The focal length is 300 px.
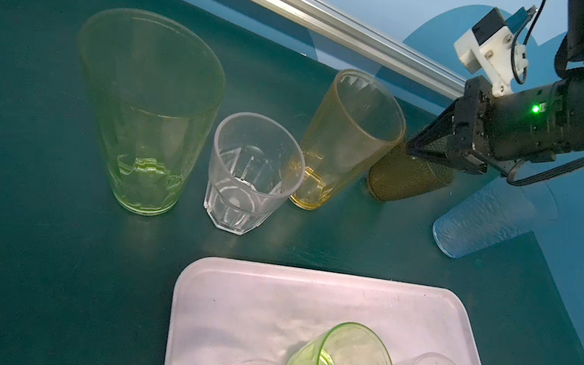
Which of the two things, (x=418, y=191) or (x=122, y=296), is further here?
(x=418, y=191)

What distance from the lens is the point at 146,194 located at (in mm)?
251

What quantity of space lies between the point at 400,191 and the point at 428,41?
0.894ft

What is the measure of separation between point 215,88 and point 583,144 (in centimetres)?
26.8

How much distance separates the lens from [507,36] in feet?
0.969

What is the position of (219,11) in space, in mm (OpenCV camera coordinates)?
(-102, -223, 463)

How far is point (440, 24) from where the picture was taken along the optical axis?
503 mm

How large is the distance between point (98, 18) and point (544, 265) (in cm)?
75.6

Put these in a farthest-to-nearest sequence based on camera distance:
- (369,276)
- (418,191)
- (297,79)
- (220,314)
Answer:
(297,79) → (418,191) → (369,276) → (220,314)

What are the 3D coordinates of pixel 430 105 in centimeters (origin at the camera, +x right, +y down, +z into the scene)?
(27.5, -13.9, 60.6)

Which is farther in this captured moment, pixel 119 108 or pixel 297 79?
pixel 297 79

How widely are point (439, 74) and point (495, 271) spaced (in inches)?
13.01

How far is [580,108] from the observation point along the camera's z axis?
21.6 centimetres

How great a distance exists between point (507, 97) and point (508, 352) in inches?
13.97

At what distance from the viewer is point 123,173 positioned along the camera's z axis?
228 mm

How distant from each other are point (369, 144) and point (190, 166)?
0.150 metres

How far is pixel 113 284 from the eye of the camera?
243 millimetres

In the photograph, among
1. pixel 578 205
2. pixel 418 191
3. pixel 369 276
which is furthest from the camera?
pixel 578 205

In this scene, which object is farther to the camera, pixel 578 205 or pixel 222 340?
pixel 578 205

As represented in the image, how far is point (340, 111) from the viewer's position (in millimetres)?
264

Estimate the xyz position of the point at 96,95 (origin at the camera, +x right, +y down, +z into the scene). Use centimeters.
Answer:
(-10.9, -4.4, 18.0)

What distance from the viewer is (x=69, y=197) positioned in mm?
261

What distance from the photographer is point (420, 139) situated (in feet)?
1.112
